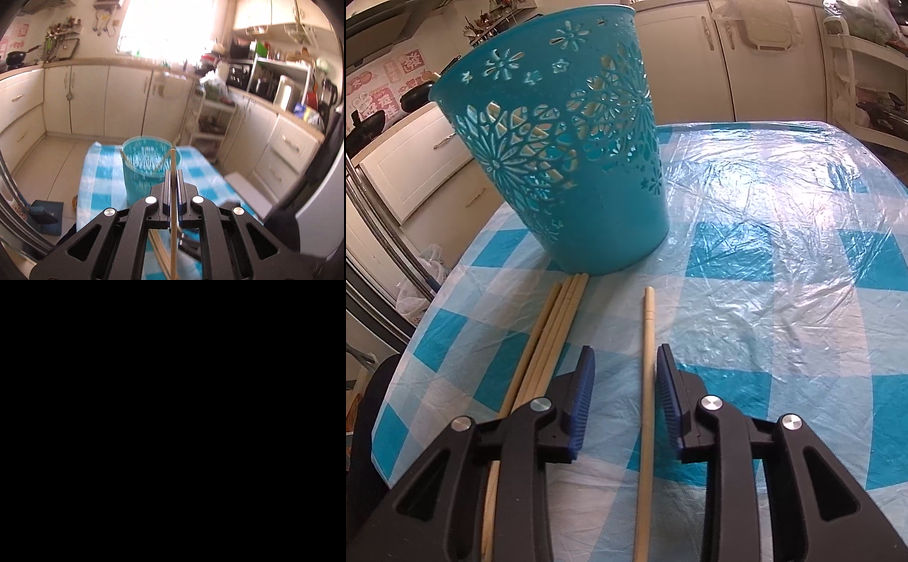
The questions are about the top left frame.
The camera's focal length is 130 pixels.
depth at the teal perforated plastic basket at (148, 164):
13.5 inches
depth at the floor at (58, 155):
33.5 inches
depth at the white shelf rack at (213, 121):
46.2 inches
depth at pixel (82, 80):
33.6 inches
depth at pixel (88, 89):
35.9 inches
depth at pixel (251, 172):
33.2 inches
